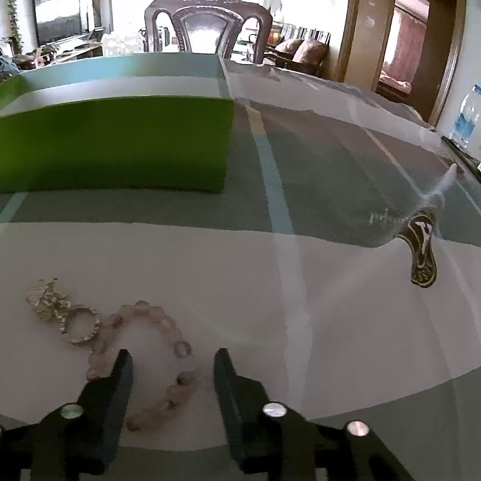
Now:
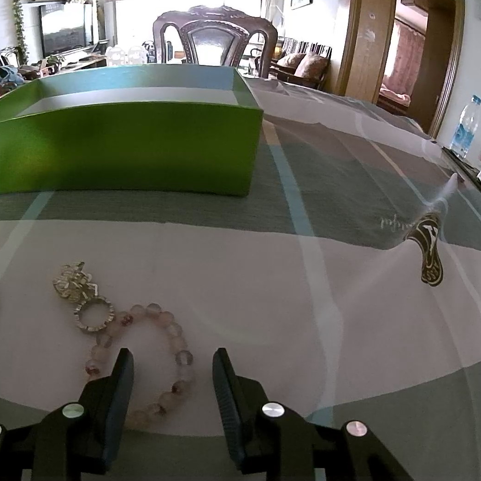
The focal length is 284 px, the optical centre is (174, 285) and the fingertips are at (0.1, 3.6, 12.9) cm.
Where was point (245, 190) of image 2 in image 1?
[220, 185]
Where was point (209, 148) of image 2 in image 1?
[179, 141]
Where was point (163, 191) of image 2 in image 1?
[138, 188]
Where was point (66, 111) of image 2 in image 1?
[41, 110]
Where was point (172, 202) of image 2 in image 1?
[139, 200]
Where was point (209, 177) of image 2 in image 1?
[182, 172]
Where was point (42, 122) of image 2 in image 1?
[17, 122]
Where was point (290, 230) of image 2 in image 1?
[266, 227]
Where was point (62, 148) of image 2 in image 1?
[39, 148]
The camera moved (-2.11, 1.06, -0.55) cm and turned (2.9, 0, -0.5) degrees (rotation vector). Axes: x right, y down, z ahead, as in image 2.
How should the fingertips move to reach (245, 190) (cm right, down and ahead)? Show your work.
Same point in image 1: (220, 185)
Lens distortion: too large to triangulate
Estimated depth ≈ 20.4 cm
Right of the camera ≈ 5.4 cm
Down from the camera ≈ -7.3 cm
From the fingertips = (right, down, depth) - fingertips = (5.4, -7.3, 20.4) - (0.1, 3.6, 12.9) = (5.3, -10.9, 7.5) cm
Between the fingers? no
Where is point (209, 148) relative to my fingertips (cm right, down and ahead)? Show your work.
Same point in image 1: (179, 141)
Lens distortion: too large to triangulate
Estimated depth ≈ 17.9 cm
Right of the camera ≈ 2.4 cm
Down from the camera ≈ -9.5 cm
From the fingertips = (right, down, depth) - fingertips = (2.4, -9.5, 17.9) - (0.1, 3.6, 12.9) = (2.3, -13.1, 5.0) cm
Between the fingers? no
